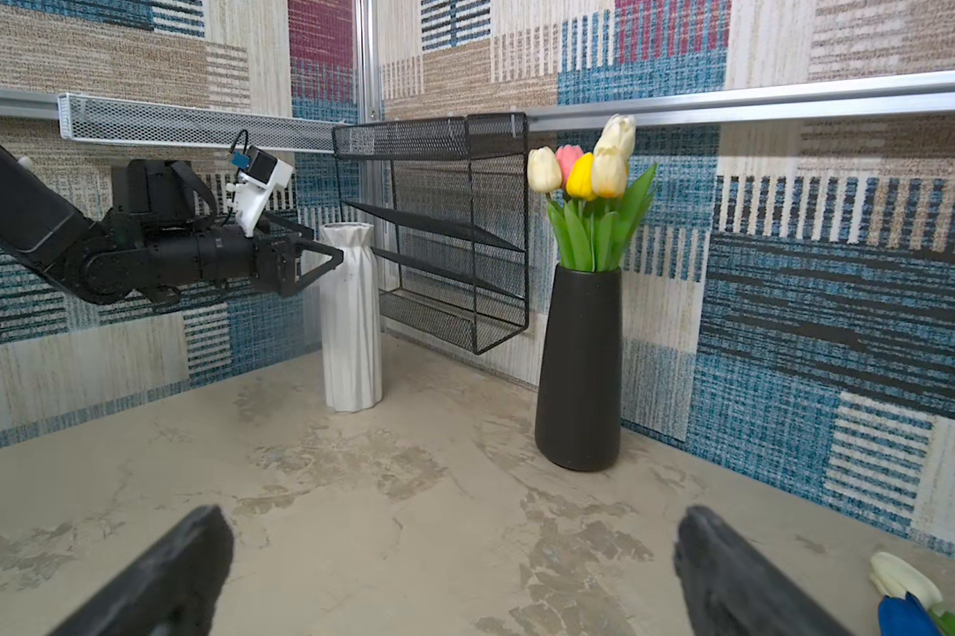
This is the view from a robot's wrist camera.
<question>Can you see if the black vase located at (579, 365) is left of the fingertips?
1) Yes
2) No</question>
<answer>2) No</answer>
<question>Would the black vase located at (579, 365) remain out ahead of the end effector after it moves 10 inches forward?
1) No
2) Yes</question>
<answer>2) Yes</answer>
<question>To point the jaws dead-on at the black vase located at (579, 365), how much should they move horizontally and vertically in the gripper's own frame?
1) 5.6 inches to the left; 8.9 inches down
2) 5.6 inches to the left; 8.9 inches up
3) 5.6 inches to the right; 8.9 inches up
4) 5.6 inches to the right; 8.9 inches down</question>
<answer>4) 5.6 inches to the right; 8.9 inches down</answer>
